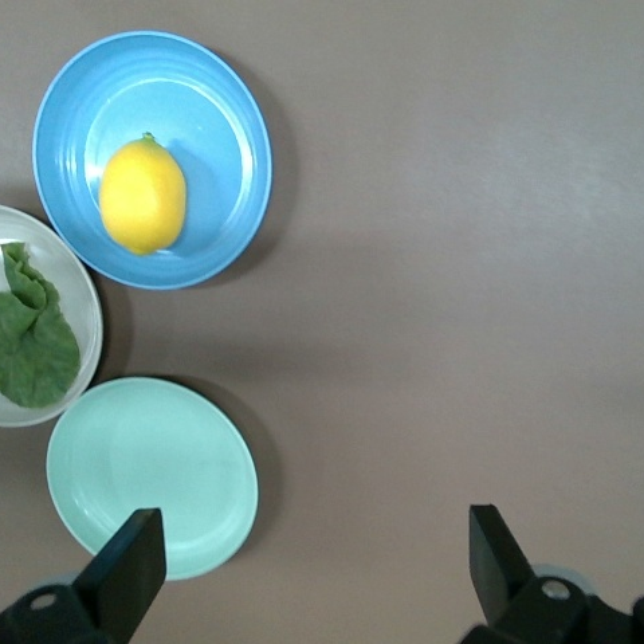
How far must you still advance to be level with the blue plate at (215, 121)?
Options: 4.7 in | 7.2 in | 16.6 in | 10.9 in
10.9 in
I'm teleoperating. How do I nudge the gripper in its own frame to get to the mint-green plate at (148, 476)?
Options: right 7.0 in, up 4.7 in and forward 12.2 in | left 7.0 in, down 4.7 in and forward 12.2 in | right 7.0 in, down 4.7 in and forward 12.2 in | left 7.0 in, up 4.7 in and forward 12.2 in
left 7.0 in, down 4.7 in and forward 12.2 in
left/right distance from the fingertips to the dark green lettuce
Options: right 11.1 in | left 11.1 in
left 11.1 in
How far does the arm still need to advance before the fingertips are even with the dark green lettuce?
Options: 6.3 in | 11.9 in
11.9 in
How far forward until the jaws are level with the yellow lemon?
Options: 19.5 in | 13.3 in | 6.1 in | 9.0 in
9.0 in
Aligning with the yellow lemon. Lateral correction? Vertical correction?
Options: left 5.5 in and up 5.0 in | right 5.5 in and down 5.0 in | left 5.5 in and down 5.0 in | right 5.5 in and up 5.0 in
left 5.5 in and up 5.0 in
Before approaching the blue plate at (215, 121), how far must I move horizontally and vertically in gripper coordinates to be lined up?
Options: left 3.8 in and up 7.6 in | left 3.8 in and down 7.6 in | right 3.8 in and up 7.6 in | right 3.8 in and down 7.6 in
left 3.8 in and up 7.6 in
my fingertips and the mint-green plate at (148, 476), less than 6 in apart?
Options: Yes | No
No
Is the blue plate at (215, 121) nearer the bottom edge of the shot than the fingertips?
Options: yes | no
no
